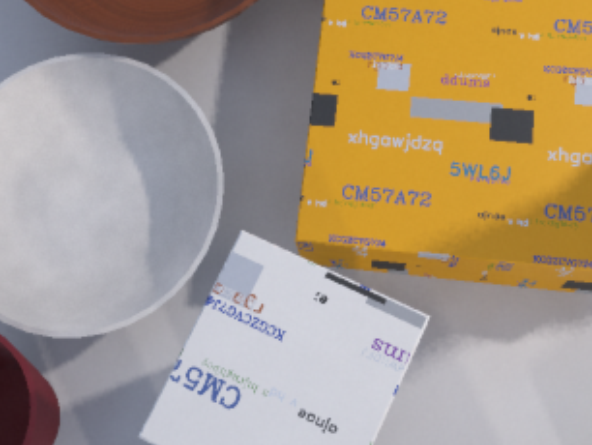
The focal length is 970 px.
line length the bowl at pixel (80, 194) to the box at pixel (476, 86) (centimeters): 23
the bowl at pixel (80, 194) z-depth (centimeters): 54
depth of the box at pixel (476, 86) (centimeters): 48
